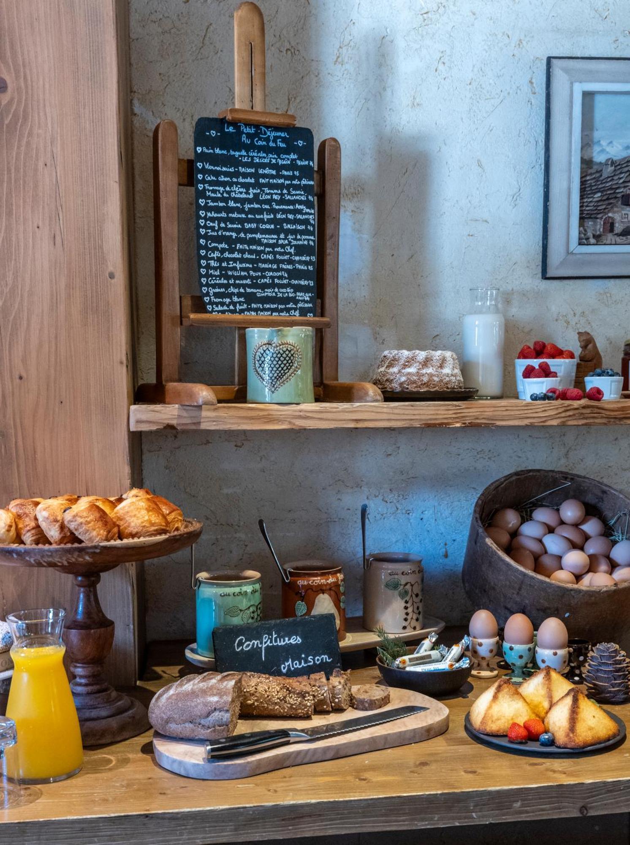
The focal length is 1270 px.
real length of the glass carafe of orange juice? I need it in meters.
0.25 meters

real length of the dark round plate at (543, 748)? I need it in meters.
0.22 meters

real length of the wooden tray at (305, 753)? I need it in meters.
0.42 meters

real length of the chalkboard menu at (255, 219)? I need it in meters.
0.34 meters

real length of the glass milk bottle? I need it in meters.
0.21 meters

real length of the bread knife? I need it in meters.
0.33 meters

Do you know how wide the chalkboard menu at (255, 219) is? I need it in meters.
0.21 meters

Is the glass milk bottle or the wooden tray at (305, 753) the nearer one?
the wooden tray

